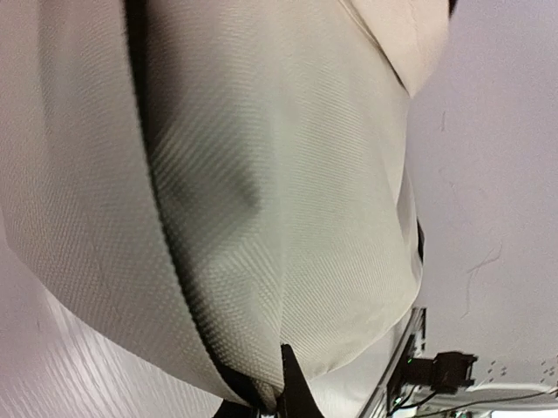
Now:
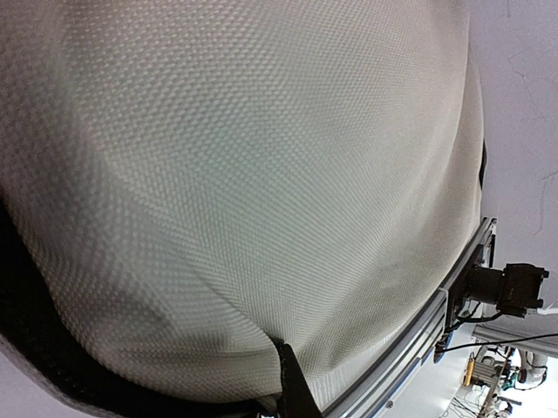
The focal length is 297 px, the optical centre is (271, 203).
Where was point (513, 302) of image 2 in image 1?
[446, 383]
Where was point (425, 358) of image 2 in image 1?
out of view
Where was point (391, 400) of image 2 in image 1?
out of view
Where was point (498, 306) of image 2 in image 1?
[432, 387]
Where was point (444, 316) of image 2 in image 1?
[384, 405]
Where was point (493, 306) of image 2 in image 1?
[428, 388]
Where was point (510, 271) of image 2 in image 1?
[441, 359]
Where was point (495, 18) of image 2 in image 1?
[432, 130]
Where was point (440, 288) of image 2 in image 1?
[379, 385]
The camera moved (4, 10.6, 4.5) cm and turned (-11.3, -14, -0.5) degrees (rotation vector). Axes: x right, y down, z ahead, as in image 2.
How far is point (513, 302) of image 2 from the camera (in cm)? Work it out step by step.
Same point in image 1: (446, 383)
Lens distortion: too large to triangulate
Depth ≈ 33.9 cm
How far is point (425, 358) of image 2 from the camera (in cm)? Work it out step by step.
Same point in image 1: out of view, so can't triangulate
Depth ≈ 36.4 cm
